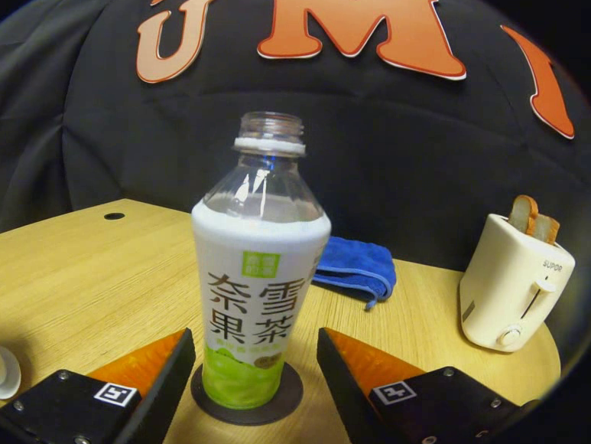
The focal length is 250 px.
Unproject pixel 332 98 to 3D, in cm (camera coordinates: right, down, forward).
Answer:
(6.6, -21.6, 33.6)

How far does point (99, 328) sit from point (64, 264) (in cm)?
19.2

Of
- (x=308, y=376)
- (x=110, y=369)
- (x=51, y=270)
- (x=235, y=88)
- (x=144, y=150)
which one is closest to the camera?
(x=110, y=369)

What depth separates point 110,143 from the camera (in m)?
0.472

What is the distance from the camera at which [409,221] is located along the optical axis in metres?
0.380

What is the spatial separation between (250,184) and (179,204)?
0.514 metres

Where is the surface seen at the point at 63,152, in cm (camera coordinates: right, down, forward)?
(-70.8, -26.5, 48.2)

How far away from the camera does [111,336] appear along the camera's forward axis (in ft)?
0.532

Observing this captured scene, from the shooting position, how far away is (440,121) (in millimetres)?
295

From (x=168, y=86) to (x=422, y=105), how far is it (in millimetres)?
495

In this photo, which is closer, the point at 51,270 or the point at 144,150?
the point at 51,270

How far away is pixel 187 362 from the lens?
109 mm

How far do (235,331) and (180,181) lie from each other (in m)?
0.493

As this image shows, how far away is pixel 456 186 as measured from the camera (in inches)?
13.14

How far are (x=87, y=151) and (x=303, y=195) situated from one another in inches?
28.66

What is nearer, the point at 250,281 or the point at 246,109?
the point at 250,281

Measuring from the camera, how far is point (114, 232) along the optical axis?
1.275ft

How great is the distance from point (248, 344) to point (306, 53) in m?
0.432

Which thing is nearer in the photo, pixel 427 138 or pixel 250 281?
pixel 250 281

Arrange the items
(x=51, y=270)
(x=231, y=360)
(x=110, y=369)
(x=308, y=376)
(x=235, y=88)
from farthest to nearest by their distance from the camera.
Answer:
1. (x=235, y=88)
2. (x=51, y=270)
3. (x=308, y=376)
4. (x=231, y=360)
5. (x=110, y=369)

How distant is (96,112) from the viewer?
0.426 m

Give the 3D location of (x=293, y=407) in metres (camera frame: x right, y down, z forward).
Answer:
(0.007, 0.154, 0.133)

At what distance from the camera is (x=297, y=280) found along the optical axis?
0.295 ft
